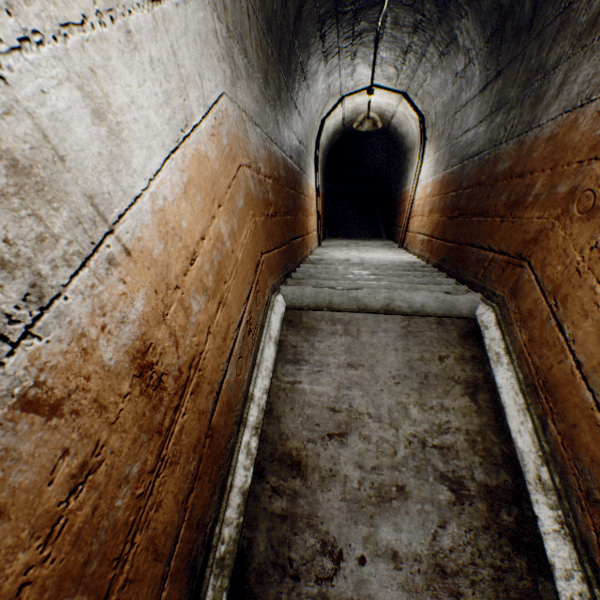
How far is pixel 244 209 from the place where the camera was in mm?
1699

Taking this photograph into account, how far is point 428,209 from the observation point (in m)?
4.20

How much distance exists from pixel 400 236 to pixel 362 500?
515 centimetres

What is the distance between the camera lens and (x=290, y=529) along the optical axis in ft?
5.32

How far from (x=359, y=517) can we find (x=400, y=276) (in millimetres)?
2424

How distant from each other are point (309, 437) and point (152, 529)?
1086mm

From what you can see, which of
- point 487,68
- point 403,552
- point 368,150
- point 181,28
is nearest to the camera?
point 181,28

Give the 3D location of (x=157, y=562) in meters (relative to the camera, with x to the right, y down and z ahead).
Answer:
(-0.48, 0.89, 1.02)

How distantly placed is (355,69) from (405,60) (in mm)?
575

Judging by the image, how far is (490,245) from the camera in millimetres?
2354

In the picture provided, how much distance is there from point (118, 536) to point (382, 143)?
8840 millimetres

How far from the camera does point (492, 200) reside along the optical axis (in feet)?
7.73

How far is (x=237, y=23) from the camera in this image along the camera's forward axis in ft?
4.83

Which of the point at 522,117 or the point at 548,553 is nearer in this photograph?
the point at 548,553

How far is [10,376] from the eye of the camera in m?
0.53

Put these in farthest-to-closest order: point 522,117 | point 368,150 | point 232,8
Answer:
point 368,150 → point 522,117 → point 232,8

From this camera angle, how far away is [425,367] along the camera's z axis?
7.01 ft

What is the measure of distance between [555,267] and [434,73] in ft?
9.40

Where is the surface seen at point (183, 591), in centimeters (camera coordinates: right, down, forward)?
(-47, 117, 120)

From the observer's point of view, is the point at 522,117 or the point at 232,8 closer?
the point at 232,8

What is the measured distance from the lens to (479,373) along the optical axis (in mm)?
2078

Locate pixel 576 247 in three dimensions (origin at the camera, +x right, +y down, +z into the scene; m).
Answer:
(1.36, -0.26, 1.48)

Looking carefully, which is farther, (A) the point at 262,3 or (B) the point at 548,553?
(A) the point at 262,3
